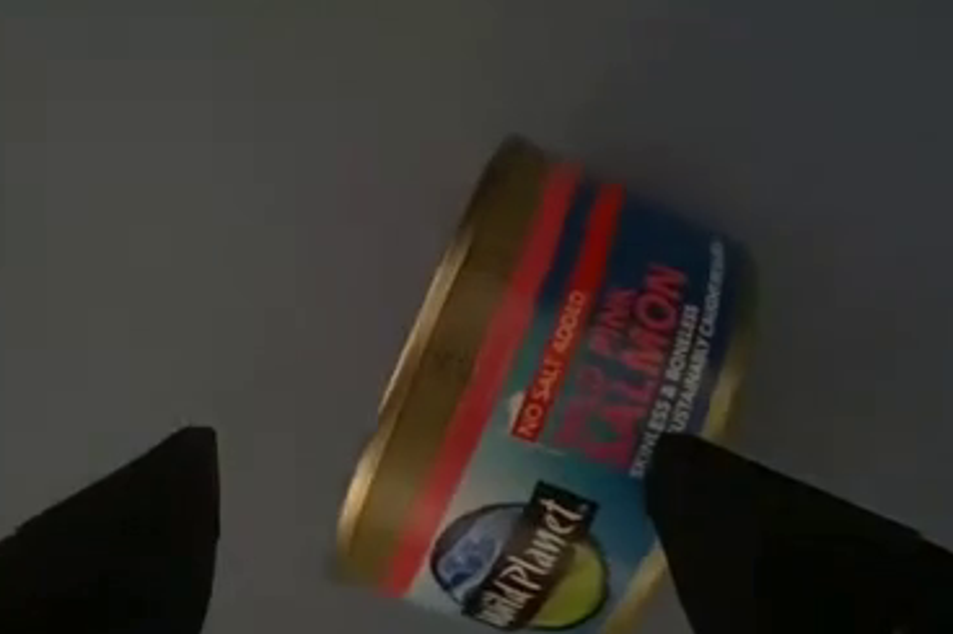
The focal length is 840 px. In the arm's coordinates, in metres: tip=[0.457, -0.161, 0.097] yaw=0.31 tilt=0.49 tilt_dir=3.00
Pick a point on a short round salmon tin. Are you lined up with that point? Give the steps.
Short round salmon tin: pixel (576, 342)
Going straight down, the gripper lands at: (501, 438)
Error right in the image ≈ 0.009 m
Error up in the image ≈ 0.015 m
Image right, in the arm's axes = (cos(yaw), sin(yaw)) = (cos(0.31), sin(0.31)) = (0.952, 0.305)
Image up, in the arm's axes = (-sin(yaw), cos(yaw)) = (-0.305, 0.952)
Move = error right × image right + error up × image up = 0.009 × (0.952, 0.305) + 0.015 × (-0.305, 0.952) = (0.004, 0.017) m
New position = tip + move = (0.457, -0.161) + (0.004, 0.017) = (0.461, -0.144) m
Distance to move = √(0.004² + 0.017²) = 0.017 m
Lined up (within 0.02 m)? 0.017 < 0.02, so yes
